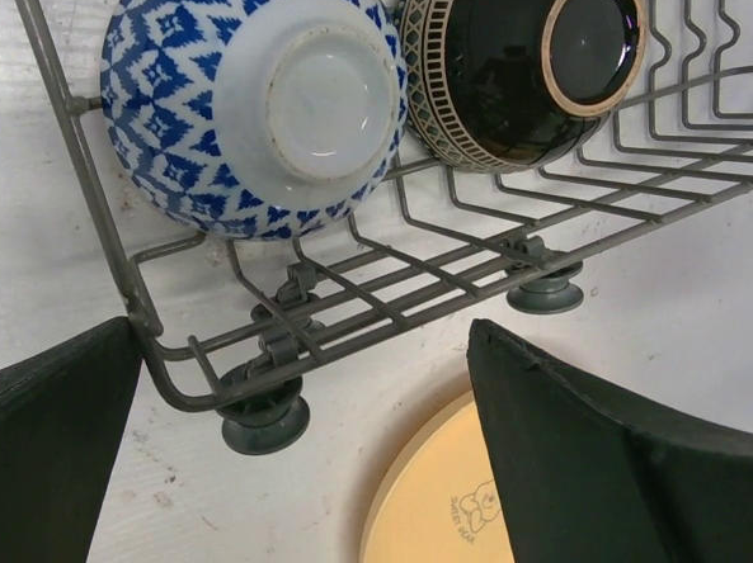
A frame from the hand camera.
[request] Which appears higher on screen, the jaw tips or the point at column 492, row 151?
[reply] the point at column 492, row 151
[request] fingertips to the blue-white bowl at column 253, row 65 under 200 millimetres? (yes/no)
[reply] yes
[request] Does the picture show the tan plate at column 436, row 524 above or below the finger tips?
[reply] below
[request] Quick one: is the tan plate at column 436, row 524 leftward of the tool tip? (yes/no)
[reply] no
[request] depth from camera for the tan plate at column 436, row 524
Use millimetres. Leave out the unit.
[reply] 334
